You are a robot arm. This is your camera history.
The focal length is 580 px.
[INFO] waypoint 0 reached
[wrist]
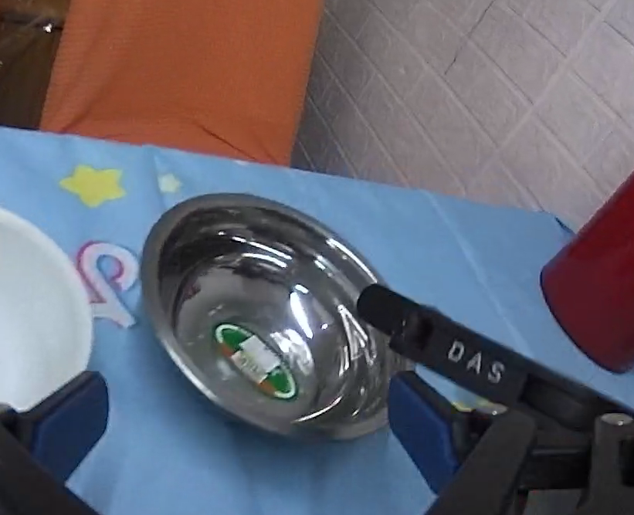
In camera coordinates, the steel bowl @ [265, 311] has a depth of 29.9 centimeters.
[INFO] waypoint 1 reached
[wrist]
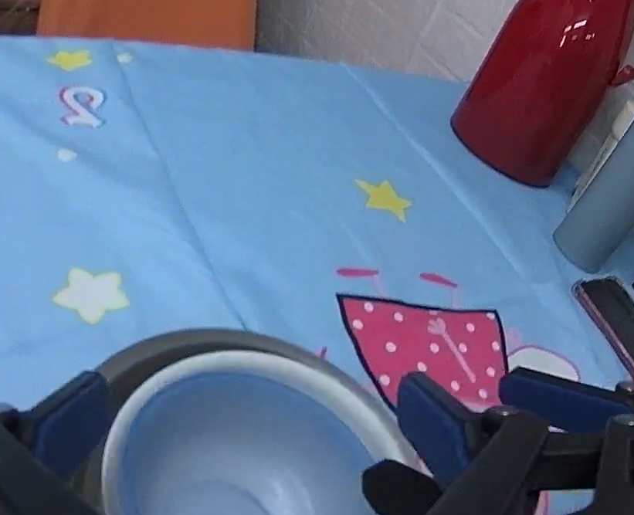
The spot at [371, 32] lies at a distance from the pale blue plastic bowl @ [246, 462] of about 83.5 centimeters.
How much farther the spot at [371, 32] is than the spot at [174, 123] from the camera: 49.5 centimeters.
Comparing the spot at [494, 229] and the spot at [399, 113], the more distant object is the spot at [399, 113].
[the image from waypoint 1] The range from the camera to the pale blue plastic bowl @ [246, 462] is 23.2 centimeters.
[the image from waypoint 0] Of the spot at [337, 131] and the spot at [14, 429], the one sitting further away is the spot at [337, 131].
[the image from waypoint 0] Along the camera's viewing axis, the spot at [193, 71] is 78.6 centimeters out.
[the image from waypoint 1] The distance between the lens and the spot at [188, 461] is 21.9 centimeters.
